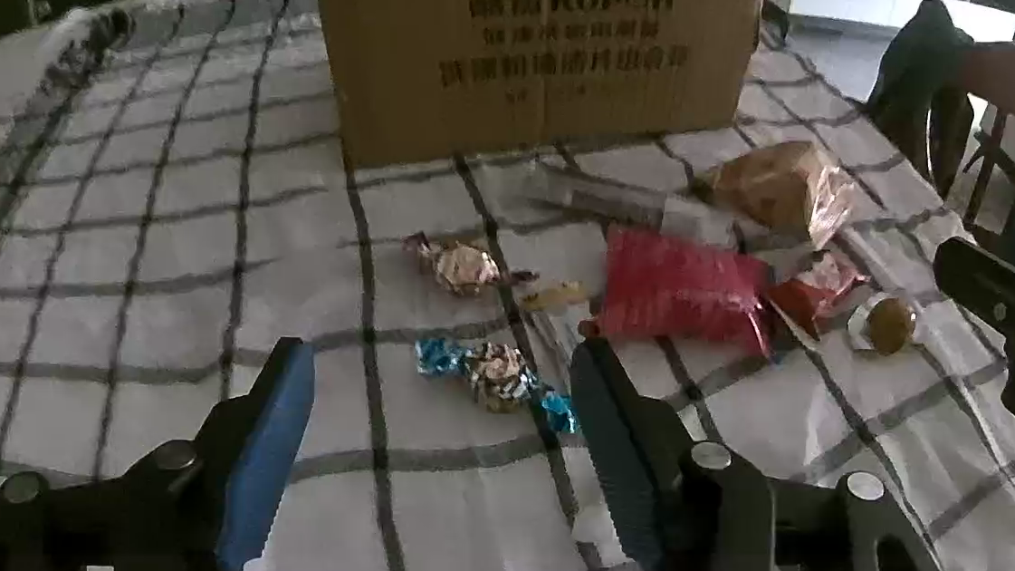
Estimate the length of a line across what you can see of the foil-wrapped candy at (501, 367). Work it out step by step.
Real span: about 2.4 cm
Endpoints: (489, 409), (509, 345)
Span in the image = sqrt((509 - 489)^2 + (409 - 345)^2) = 67 px
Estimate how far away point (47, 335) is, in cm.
21.7
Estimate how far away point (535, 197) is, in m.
0.271
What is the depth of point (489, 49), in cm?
25.4
